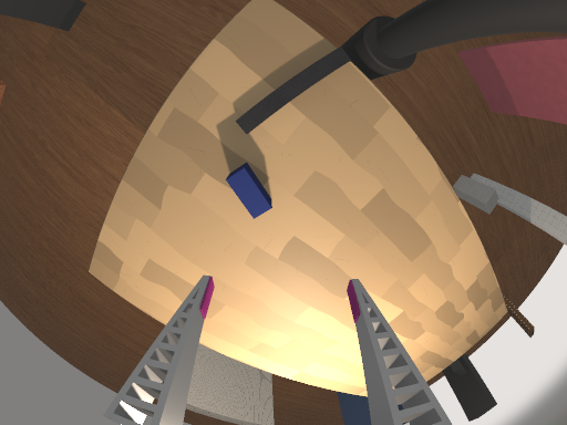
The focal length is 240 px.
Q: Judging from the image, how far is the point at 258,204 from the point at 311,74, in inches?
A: 7.4
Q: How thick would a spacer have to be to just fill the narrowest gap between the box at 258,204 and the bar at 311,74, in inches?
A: 1.6
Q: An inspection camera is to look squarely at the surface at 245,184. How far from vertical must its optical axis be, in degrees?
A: 0
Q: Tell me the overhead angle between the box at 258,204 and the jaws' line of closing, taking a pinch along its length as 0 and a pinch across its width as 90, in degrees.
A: 57
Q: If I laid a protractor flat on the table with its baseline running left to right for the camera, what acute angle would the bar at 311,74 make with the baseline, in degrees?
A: 38
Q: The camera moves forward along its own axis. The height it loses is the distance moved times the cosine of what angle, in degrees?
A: 23
